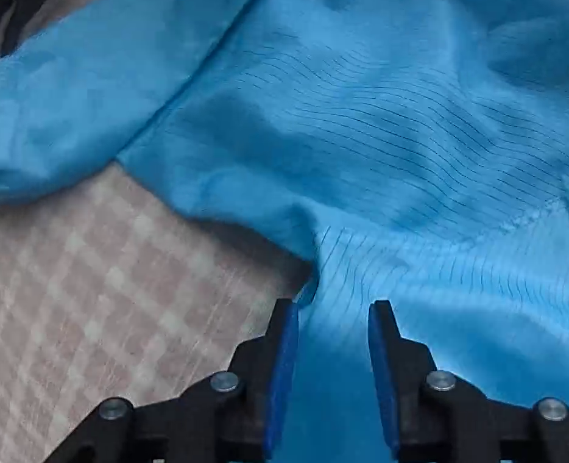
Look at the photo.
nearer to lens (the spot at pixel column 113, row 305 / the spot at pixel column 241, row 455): spot at pixel column 241, row 455
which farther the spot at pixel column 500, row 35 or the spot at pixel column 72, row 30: spot at pixel column 72, row 30
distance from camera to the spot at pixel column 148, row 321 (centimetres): 22.6
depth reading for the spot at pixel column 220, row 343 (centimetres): 21.2
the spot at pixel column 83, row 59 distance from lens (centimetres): 26.1
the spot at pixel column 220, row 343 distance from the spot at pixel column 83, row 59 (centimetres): 25.2
